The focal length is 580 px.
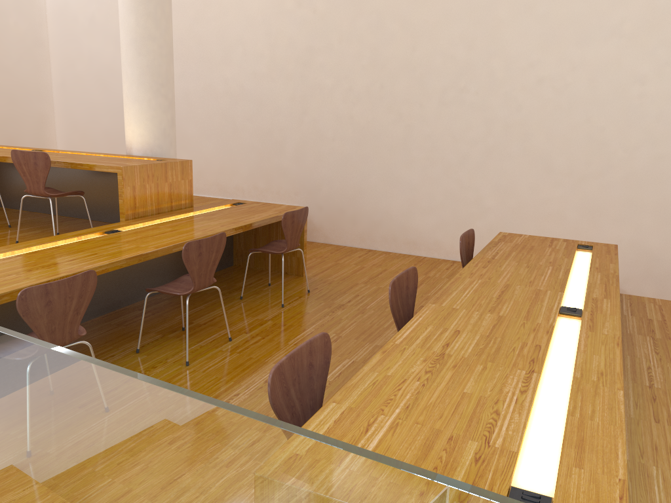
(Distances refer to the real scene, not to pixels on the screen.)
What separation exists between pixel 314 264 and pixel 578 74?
2846mm

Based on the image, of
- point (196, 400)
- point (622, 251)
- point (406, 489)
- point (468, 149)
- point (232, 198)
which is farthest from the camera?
point (232, 198)

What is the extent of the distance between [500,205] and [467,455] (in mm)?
4362

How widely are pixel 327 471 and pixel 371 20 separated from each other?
17.2 ft

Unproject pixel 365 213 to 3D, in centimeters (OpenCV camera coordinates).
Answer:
(31, -40, 607)

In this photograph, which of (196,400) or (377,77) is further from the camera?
(377,77)

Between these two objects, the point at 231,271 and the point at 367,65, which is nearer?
the point at 231,271

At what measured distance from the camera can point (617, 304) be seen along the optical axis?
258 centimetres

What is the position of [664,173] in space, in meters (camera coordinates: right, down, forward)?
(2.74, -0.65, 4.85)

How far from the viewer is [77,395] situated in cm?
149

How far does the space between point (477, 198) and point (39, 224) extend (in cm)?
394

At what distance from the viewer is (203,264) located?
3254 millimetres

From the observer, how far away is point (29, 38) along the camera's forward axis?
7204 millimetres

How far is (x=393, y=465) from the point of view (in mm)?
1060

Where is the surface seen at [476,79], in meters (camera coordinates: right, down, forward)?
(1.29, -1.58, 5.34)

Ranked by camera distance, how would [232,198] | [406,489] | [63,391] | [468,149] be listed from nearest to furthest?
[406,489]
[63,391]
[468,149]
[232,198]

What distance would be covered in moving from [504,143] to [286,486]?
15.4ft

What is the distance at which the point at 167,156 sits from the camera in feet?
16.5

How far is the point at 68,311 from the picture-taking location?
2.44 m

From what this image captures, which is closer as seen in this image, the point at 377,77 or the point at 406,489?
the point at 406,489

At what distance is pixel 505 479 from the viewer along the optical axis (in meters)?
1.30

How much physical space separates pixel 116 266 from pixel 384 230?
11.2 feet

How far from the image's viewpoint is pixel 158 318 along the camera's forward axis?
3925mm
